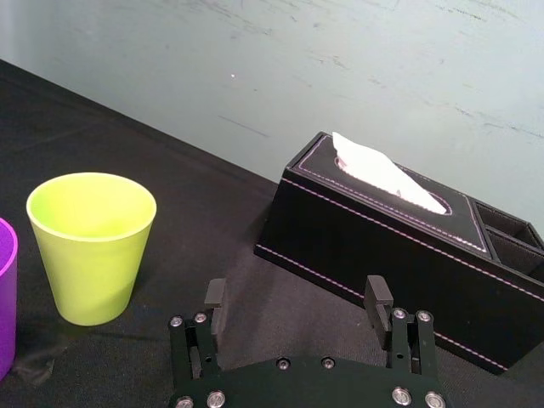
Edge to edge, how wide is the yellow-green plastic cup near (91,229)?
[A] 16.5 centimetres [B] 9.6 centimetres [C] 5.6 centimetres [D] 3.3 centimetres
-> C
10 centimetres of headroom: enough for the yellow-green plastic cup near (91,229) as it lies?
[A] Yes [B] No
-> A
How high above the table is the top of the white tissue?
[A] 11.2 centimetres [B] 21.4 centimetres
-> A
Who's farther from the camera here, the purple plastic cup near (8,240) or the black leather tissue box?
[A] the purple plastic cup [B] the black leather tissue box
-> B
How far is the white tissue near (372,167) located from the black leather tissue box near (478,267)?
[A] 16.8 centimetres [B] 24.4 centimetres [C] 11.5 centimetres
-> C
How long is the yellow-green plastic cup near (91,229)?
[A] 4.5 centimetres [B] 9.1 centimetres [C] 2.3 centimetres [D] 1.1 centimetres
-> B
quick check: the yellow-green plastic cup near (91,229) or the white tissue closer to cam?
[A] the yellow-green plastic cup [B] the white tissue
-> A
